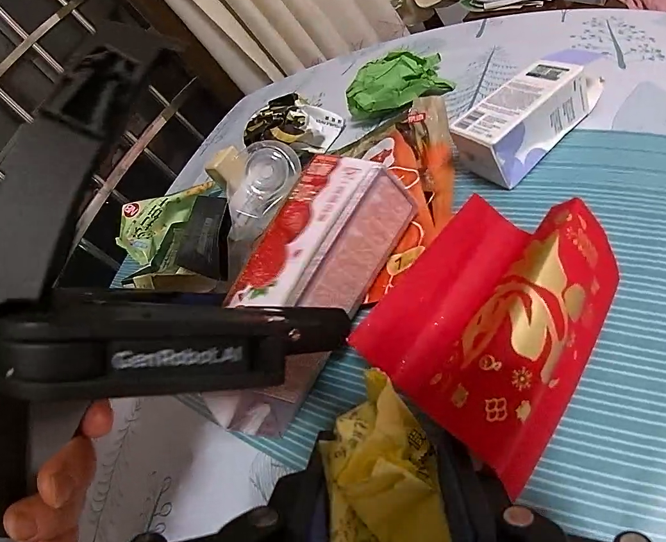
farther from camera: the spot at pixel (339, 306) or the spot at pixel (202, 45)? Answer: spot at pixel (202, 45)
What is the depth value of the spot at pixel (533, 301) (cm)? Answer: 10.7
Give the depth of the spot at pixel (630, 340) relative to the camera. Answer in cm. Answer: 11.5
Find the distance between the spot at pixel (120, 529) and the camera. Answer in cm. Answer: 21.6
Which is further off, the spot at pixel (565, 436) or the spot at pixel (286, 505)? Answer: spot at pixel (565, 436)
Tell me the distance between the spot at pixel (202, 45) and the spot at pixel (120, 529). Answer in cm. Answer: 88.1
